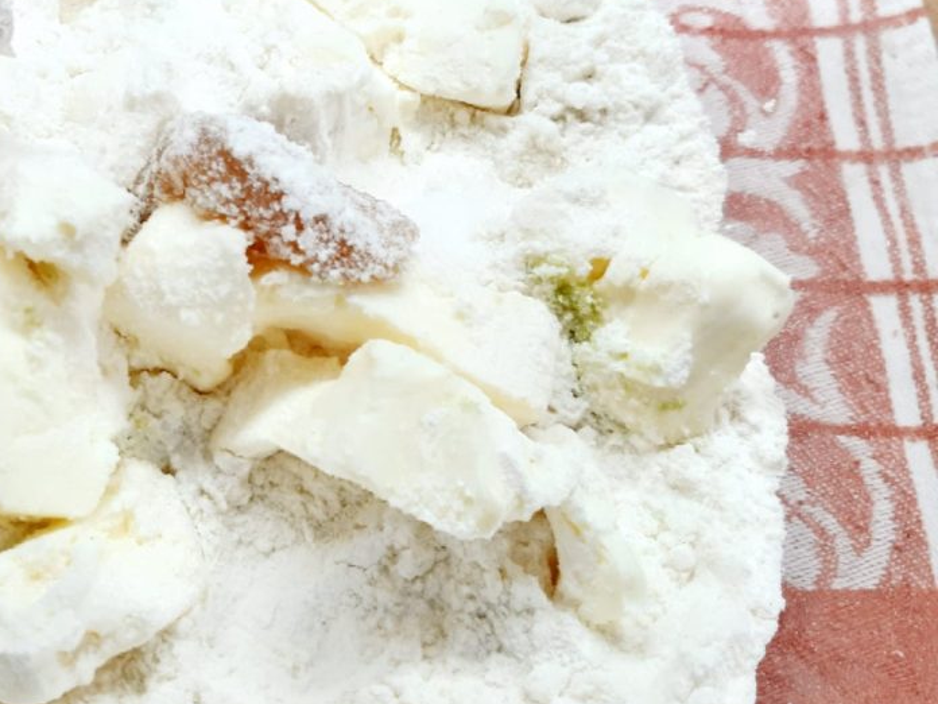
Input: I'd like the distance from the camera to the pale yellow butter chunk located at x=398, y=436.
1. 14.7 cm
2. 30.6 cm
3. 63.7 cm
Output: 2
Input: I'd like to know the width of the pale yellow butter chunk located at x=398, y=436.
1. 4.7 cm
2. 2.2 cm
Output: 2
